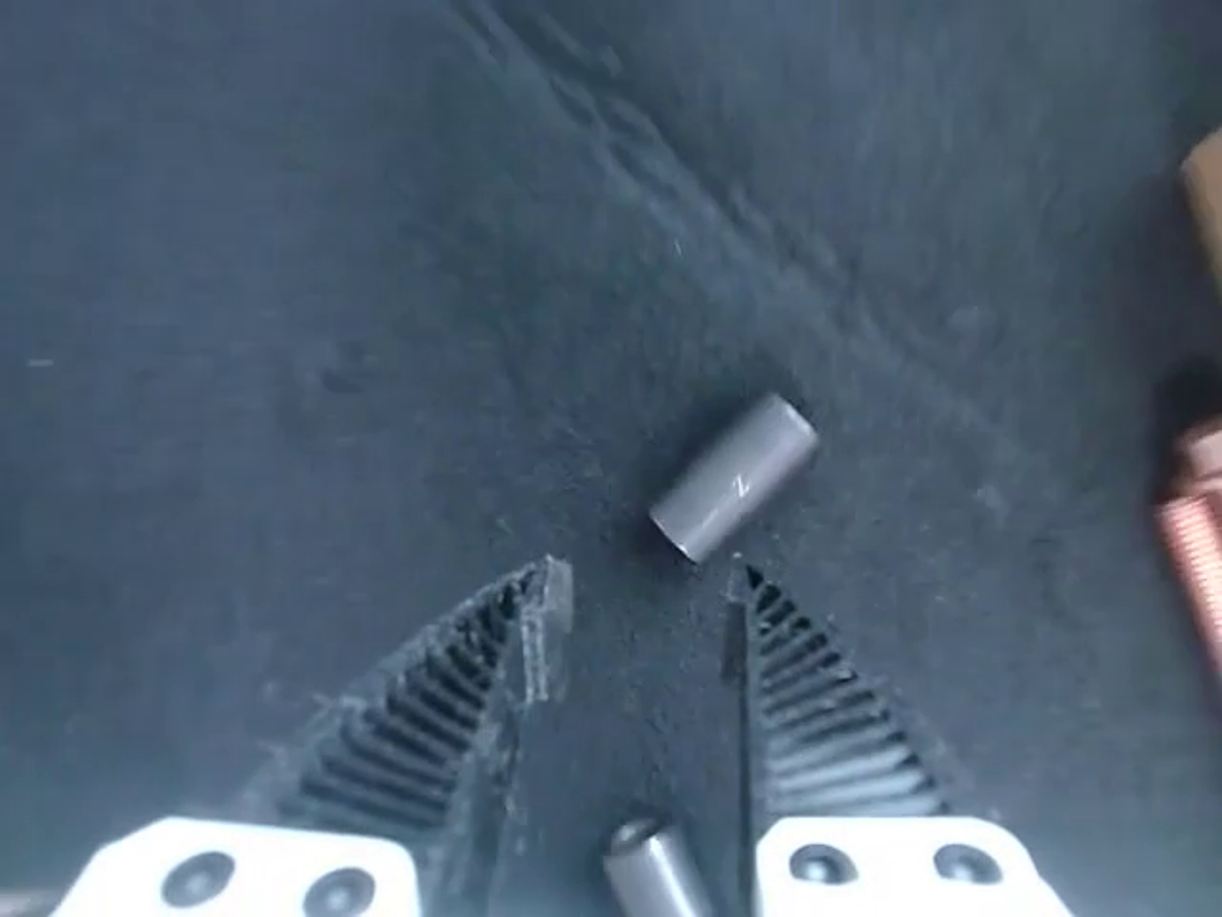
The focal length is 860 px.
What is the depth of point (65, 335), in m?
0.218
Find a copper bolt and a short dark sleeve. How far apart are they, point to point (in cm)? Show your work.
Copper bolt: pixel (1194, 545), depth ≈ 17.6 cm
Short dark sleeve: pixel (736, 480), depth ≈ 17.7 cm
Offset in the image plane ≈ 9.4 cm
Depth offset = 17.7 − 17.6 = 0.1 cm
Distance = √(offset in the image plane² + depth offset²) = √(9.4² + 0.1²) = 9.4 cm
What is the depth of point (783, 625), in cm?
11.5
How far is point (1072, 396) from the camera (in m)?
0.184
